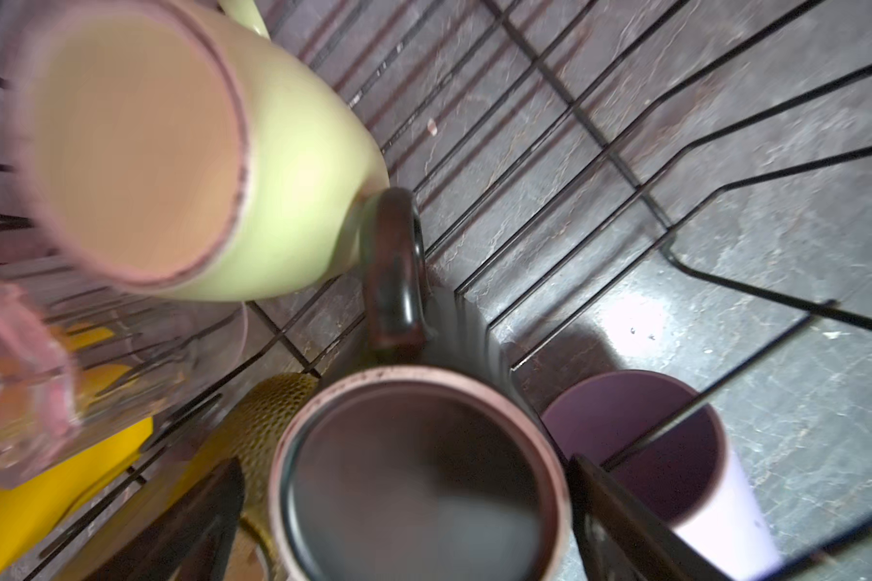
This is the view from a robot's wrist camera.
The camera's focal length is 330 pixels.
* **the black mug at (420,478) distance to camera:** 8.5 cm
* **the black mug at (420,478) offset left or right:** 0.4 cm right
